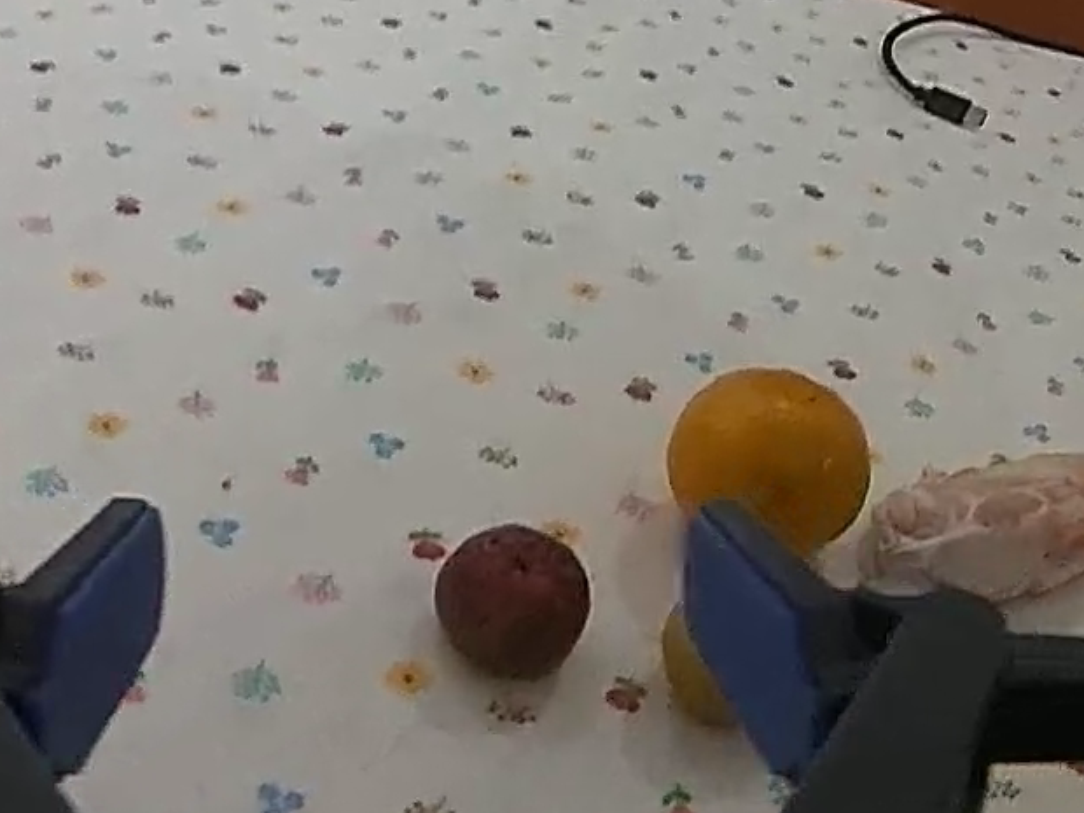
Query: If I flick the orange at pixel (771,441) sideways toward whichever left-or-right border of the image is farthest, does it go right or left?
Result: left
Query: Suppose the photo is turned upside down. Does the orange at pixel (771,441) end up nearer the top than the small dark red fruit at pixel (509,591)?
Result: no
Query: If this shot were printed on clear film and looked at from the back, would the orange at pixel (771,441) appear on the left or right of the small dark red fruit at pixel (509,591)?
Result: left
